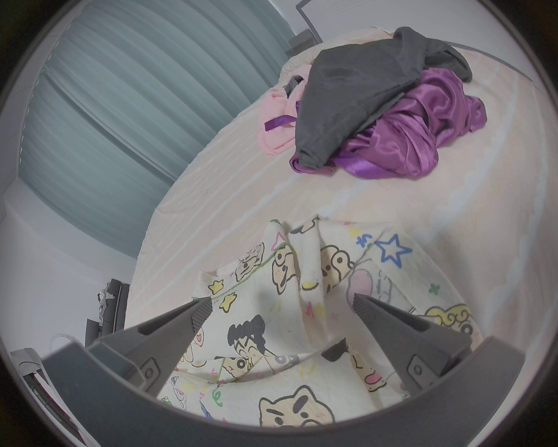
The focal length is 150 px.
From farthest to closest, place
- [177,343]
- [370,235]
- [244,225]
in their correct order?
[244,225], [370,235], [177,343]

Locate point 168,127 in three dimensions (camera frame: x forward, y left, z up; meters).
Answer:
(0.975, 0.942, 0.820)

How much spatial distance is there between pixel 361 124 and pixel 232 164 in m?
0.328

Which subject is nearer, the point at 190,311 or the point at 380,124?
the point at 190,311

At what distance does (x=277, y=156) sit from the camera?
0.845 ft

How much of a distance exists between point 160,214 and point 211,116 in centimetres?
90.6

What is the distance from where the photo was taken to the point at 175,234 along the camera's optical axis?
0.395 meters

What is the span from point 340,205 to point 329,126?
3.19 inches

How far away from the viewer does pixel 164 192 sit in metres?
1.320

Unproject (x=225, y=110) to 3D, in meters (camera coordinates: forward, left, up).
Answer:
(1.052, 0.453, 0.962)

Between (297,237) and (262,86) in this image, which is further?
(262,86)

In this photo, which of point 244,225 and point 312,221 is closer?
point 312,221

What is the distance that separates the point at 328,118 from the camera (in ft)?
0.431

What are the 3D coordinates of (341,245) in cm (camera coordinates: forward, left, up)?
(10.3, -4.5, -1.6)

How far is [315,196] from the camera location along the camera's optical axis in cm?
16.6

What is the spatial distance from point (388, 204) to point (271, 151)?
0.223 meters

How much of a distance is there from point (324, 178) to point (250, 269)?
0.129 meters

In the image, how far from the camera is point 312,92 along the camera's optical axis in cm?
17.8

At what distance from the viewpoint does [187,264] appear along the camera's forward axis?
0.862 feet

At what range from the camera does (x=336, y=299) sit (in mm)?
103

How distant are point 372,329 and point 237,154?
450 millimetres

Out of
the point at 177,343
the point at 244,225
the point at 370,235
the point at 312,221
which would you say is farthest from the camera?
the point at 244,225

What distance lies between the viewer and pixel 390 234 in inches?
3.76
